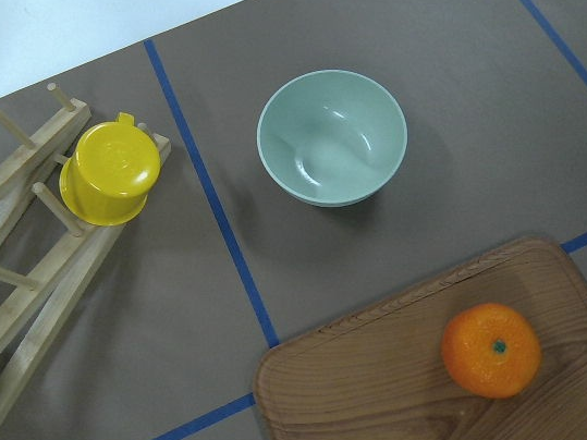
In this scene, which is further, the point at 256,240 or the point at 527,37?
the point at 527,37

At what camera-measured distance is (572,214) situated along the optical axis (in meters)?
0.47

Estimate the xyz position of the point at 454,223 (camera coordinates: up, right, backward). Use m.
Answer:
(-0.004, 0.151, -0.477)

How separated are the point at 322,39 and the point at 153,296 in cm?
32.8

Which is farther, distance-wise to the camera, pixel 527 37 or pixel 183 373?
pixel 527 37

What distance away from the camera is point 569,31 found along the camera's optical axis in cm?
54.6

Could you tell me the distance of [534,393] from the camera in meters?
0.41

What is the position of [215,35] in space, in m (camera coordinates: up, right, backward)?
(0.208, -0.088, -0.569)

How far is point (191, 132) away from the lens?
0.53m

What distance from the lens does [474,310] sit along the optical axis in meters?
0.40

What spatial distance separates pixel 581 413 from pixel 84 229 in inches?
17.23

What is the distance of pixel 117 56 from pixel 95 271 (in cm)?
25.0

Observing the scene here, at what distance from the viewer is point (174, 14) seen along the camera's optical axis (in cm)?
70.0

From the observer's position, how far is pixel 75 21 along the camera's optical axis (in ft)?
2.33

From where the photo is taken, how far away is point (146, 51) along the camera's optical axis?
22.25 inches

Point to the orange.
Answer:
(491, 351)

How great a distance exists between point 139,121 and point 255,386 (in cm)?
29.6

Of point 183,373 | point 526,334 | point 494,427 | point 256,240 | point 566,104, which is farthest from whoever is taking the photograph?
point 566,104
